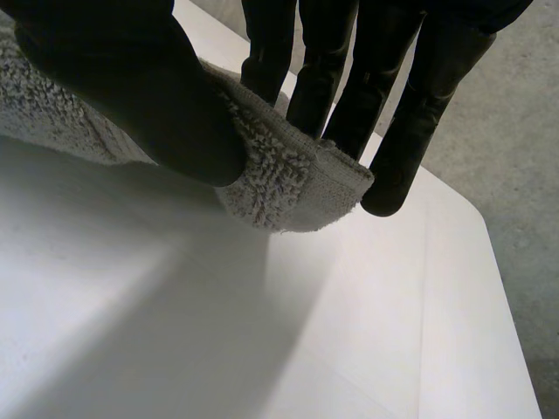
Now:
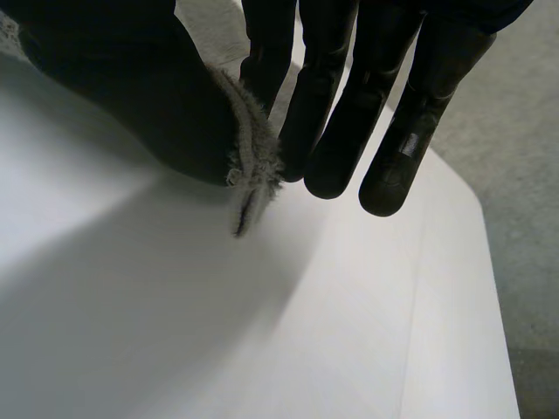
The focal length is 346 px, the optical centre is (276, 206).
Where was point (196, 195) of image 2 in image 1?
[219, 240]
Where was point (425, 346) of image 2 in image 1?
[438, 356]
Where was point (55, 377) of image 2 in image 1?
[127, 396]
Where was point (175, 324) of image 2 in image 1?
[213, 349]
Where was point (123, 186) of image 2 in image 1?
[159, 239]
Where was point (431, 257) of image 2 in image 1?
[436, 273]
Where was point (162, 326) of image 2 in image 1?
[203, 352]
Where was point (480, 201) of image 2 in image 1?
[483, 214]
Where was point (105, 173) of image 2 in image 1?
[144, 230]
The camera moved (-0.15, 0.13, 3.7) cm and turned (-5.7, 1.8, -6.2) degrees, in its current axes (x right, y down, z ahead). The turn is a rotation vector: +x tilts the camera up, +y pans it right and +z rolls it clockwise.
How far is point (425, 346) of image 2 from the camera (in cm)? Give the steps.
Match in image 1: (438, 356)
Lens distortion: small
Without the rotation = (438, 356) rotated by (5.7, -1.8, 6.2) degrees = (405, 330)
Disparity in x = 405 - 425 = -20 px
Pixels from centre = 405 - 276 = 129 px
Depth = (focal length * move right - pixels from centre * move ahead) / disparity = (346 * (-0.15) - 129 * 3.7) / (-20) = (-51.9 - 477.3) / (-20) = -529.2 / (-20) = 26.5 cm
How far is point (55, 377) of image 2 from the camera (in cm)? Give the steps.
Match in image 1: (127, 396)
Lens distortion: small
Without the rotation = (127, 396) rotated by (5.7, -1.8, 6.2) degrees = (104, 339)
Disparity in x = 104 - 55 = 49 px
Pixels from centre = 104 - 276 = -172 px
Depth = (focal length * move right - pixels from centre * move ahead) / disparity = (346 * (-0.15) - (-172) * 3.7) / 49 = (-51.9 - (-636.4)) / 49 = 584.5 / 49 = 11.9 cm
